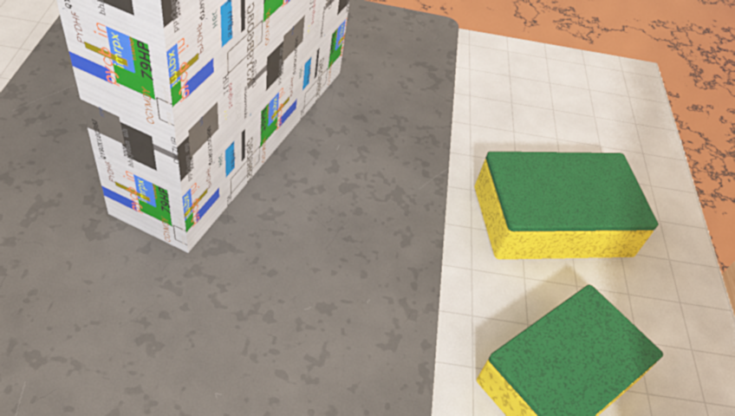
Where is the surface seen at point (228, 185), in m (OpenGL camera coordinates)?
(-0.087, 0.014, -0.423)

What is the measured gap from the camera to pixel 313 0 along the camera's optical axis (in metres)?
0.42

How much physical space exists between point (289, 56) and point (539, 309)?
0.22m

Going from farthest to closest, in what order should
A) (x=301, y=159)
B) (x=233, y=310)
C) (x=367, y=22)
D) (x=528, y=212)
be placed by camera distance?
(x=367, y=22)
(x=301, y=159)
(x=528, y=212)
(x=233, y=310)

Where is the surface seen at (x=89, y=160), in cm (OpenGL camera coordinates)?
(-18.4, 3.1, -44.5)

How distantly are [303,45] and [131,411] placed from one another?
24.5 cm

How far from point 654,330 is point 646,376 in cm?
3.5

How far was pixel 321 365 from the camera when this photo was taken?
1.227 feet

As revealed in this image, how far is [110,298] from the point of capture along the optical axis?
0.38 m

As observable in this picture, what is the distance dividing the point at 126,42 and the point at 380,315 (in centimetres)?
20.5

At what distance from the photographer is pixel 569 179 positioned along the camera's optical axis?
445mm

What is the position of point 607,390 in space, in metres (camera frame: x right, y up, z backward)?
(0.126, -0.096, -0.354)

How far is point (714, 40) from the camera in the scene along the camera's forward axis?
227.4cm

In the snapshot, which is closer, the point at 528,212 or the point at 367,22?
the point at 528,212

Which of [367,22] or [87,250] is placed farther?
[367,22]

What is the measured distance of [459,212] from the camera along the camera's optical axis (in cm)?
46.2

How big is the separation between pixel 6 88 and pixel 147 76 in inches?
8.93

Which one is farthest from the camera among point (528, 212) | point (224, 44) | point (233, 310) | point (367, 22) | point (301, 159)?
point (367, 22)

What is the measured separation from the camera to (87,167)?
0.44m

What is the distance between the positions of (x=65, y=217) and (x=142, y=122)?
4.55 inches

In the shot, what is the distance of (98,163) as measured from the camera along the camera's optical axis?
1.257ft

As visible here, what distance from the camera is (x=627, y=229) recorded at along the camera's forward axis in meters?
0.43
